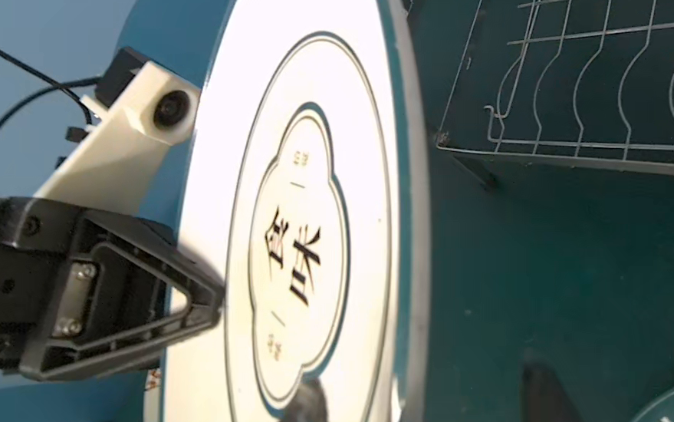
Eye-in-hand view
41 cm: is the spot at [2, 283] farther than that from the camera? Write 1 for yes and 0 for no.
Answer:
0
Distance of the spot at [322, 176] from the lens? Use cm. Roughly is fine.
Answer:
16 cm
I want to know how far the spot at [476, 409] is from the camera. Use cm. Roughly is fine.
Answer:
40 cm
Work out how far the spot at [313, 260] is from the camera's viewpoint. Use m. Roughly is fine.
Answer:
0.17 m
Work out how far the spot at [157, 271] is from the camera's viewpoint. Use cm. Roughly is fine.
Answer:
24 cm
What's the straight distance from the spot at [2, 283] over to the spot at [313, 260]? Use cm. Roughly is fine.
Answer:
15 cm
